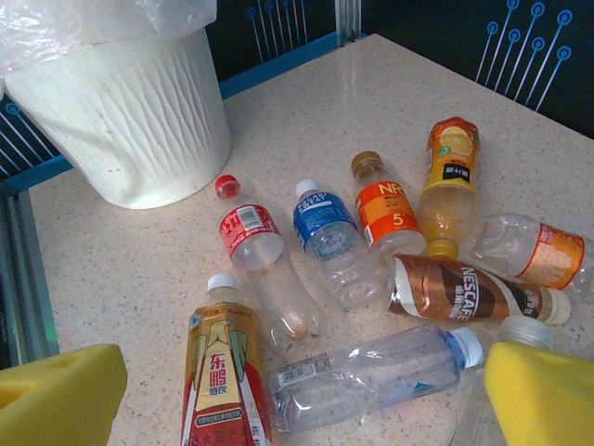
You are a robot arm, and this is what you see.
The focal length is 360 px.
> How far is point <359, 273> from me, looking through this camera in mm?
From where the picture was taken, point <359, 273> is about 360mm away.
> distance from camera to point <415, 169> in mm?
The z-distance from the camera to point <415, 169> is 493mm.
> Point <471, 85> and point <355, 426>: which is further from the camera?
Of point <471, 85> and point <355, 426>, the one sitting further away is point <471, 85>.
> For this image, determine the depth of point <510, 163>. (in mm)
In camera coordinates, point <510, 163> has a depth of 479mm.
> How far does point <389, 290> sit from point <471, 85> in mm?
In the real scene, point <471, 85> and point <389, 290> are separated by 442mm, point to point.
